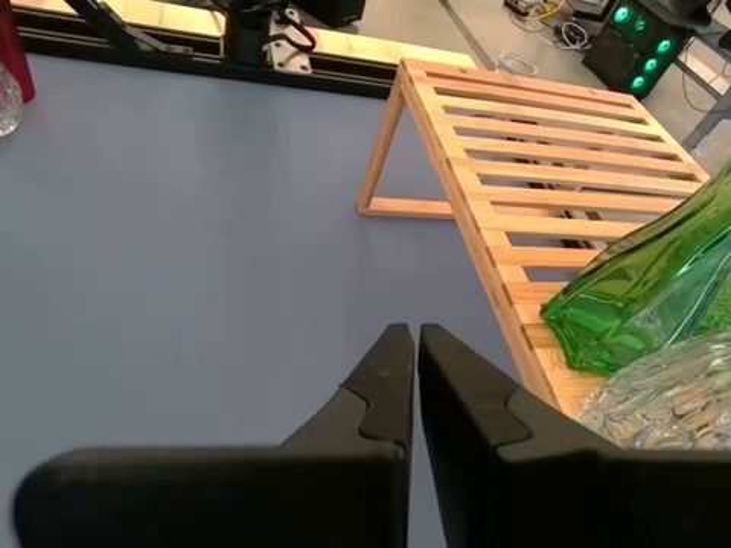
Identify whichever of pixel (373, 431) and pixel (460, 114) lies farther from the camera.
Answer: pixel (460, 114)
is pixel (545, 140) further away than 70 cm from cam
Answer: No
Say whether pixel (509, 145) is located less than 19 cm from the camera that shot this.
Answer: No
